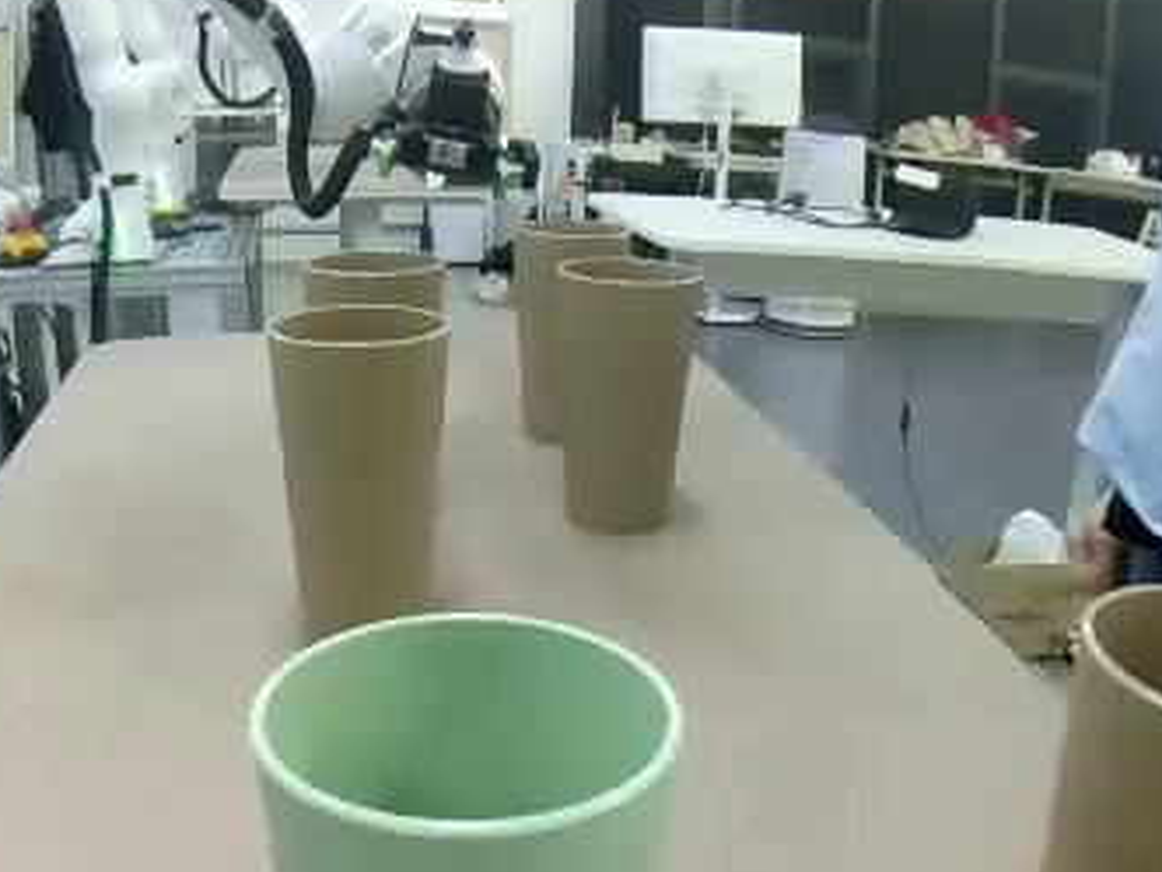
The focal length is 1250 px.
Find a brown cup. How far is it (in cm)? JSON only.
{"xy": [628, 309], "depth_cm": 70.1}
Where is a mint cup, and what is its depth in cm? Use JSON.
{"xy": [463, 772], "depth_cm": 30.3}
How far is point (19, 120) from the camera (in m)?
3.07
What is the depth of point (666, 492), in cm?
77.8
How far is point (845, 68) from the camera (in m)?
5.96
